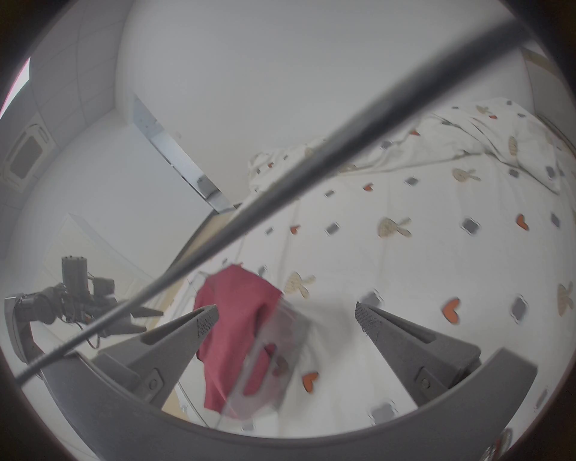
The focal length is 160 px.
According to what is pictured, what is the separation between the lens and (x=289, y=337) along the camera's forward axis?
242 millimetres

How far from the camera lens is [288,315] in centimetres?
26.4
